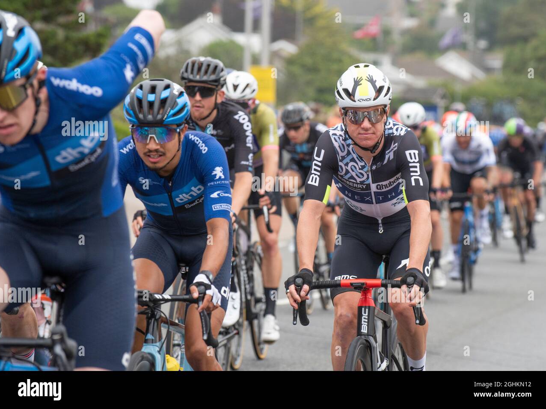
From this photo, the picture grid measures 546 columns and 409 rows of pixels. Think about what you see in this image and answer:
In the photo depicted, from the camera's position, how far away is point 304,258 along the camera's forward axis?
4.74m

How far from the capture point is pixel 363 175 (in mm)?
5136

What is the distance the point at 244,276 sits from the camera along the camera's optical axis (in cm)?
714

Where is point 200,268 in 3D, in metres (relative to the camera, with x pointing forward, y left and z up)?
(4.99, 0.44, -0.38)

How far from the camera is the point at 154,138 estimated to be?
448cm

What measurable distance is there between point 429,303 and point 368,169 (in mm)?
5702

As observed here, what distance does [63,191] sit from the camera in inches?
130

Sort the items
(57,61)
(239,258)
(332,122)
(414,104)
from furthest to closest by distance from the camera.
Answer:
(57,61)
(332,122)
(414,104)
(239,258)

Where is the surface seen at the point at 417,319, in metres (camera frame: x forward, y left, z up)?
(4.38, -0.76, -0.61)

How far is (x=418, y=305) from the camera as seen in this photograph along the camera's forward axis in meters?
4.39

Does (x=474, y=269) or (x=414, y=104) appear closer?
(x=414, y=104)

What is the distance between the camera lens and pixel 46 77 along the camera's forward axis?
3178mm

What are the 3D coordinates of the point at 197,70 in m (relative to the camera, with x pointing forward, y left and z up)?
(6.53, 0.60, 1.05)

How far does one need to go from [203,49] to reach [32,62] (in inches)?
2489

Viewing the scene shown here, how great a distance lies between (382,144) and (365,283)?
95cm

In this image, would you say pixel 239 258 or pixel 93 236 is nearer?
pixel 93 236

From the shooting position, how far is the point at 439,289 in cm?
1159

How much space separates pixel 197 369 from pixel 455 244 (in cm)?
759

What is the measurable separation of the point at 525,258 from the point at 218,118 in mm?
9342

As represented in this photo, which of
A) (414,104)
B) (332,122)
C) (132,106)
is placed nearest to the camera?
(132,106)

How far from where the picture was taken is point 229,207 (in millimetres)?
4610

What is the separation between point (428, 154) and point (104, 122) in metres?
8.23
